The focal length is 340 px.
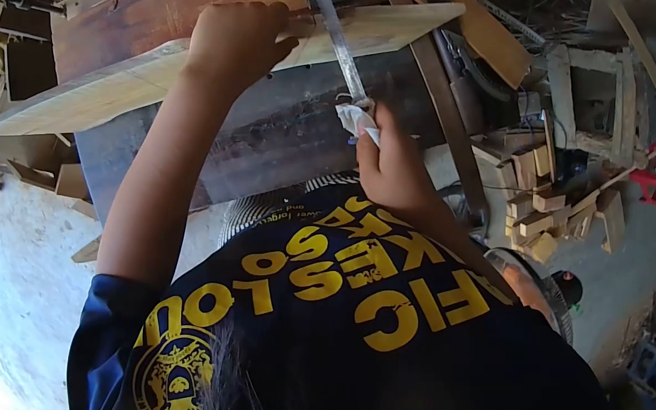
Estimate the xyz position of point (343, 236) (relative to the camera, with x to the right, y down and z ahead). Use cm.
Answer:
(1.2, 2.5, 27.0)

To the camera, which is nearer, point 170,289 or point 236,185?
point 170,289

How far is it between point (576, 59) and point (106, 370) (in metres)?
1.83

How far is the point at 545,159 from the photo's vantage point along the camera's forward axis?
140.9cm

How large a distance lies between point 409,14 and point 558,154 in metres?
1.53

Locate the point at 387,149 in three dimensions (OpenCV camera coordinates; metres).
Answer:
(0.056, -0.051, 0.312)

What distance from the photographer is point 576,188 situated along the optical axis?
1.56m

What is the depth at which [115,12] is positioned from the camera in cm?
46.3

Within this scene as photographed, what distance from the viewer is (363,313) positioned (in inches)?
8.28

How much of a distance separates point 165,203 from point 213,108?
0.09m

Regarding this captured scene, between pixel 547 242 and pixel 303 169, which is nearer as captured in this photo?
pixel 303 169

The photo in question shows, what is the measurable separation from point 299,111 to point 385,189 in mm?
314

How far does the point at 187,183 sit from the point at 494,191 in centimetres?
156.0

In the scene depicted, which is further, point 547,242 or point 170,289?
point 547,242

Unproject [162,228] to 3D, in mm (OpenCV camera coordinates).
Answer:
(-141, 23, 268)

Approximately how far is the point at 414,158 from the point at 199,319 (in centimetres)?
24.0

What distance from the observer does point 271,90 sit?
55.6cm

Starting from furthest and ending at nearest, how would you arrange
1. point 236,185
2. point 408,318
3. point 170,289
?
point 236,185
point 170,289
point 408,318

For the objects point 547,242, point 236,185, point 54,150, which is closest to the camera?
point 236,185

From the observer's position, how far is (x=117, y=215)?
0.25 meters

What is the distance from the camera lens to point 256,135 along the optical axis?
1.892 feet

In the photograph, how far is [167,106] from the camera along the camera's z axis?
24.6 cm

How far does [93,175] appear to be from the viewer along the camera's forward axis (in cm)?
56.3
